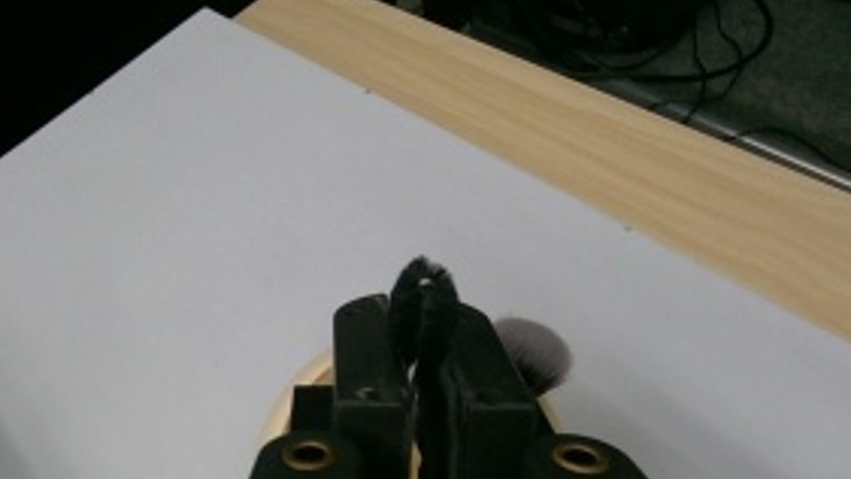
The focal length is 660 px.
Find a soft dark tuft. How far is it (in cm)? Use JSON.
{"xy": [537, 350], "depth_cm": 18.2}
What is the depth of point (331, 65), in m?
0.511
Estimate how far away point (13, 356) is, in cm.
39.7
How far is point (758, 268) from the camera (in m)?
0.337
